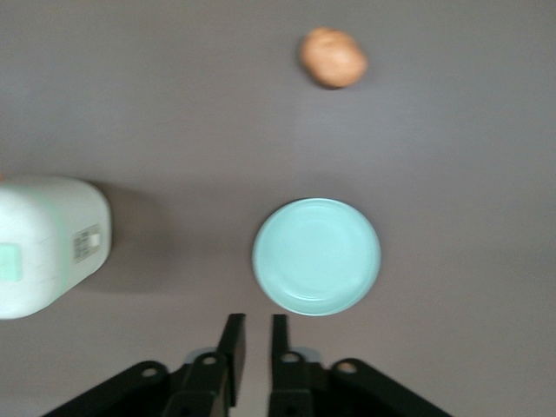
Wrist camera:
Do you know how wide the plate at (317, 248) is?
~20.6 centimetres
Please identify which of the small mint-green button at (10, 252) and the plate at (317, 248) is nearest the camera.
The small mint-green button
